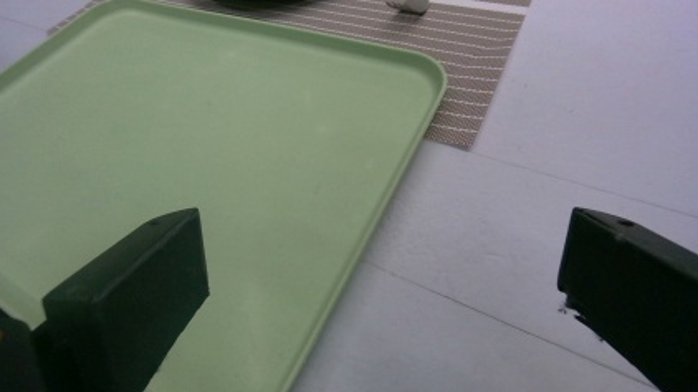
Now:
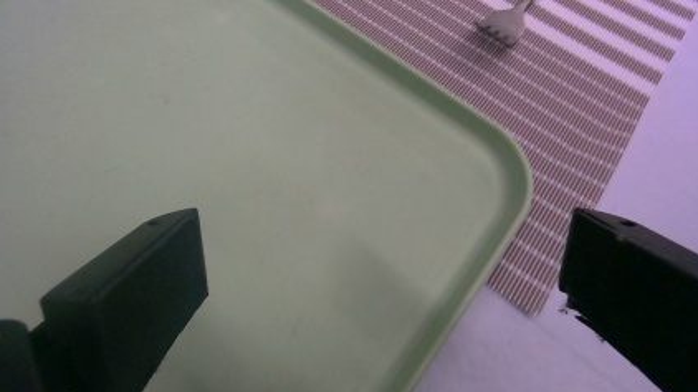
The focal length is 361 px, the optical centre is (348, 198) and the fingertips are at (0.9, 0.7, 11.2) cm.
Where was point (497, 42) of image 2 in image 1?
[413, 15]
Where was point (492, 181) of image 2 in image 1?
[423, 87]
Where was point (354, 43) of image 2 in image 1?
[317, 40]
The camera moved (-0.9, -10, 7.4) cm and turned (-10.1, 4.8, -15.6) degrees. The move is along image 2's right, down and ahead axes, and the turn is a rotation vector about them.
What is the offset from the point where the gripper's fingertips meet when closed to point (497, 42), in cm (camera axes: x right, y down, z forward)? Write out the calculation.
In image 1: (413, 15)
Lens distortion: small
Without the rotation = (413, 15) rotated by (10.1, -4.8, 15.6) degrees = (448, -45)
Parallax in y = -45 - 42 = -87 px
Pixels from centre = -45 - 198 = -243 px
Depth = (focal length · move down - pixels from centre · move ahead) / parallax = (361 · (-10) - (-243) · 7.4) / (-87) = (-3610 - (-1798.2)) / (-87) = -1811.8 / (-87) = 20.8 cm
Right of the camera ≈ 8.7 cm
Down from the camera ≈ -9.1 cm
Offset = (right, down, depth) - fingertips = (8.7, -9.1, 20.8) - (0.9, 0.7, 11.2) = (7.8, -9.8, 9.6) cm
Between the fingers? no
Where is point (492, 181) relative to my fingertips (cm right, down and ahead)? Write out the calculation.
In image 1: (423, 87)
Lens distortion: small
Without the rotation = (423, 87) rotated by (10.1, -4.8, 15.6) degrees = (433, 38)
Parallax in y = 38 - 181 = -143 px
Pixels from centre = 38 - 198 = -160 px
Depth = (focal length · move down - pixels from centre · move ahead) / parallax = (361 · (-10) - (-160) · 7.4) / (-143) = (-3610 - (-1184)) / (-143) = -2426 / (-143) = 17.0 cm
Right of the camera = (x - centre x) · depth / focal length = (492 - 348) · 17.0 / 361 = 6.8 cm
Down from the camera = (y - centre y) · depth / focal length = (181 - 198) · 17.0 / 361 = -0.8 cm
Offset = (right, down, depth) - fingertips = (6.8, -0.8, 17.0) - (0.9, 0.7, 11.2) = (5.9, -1.5, 5.8) cm
Between the fingers? no
